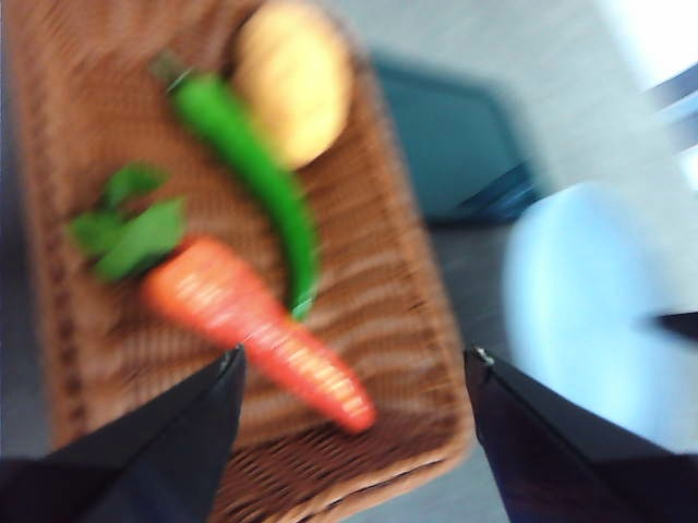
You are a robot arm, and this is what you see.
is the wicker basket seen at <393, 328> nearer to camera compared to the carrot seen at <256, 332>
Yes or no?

no

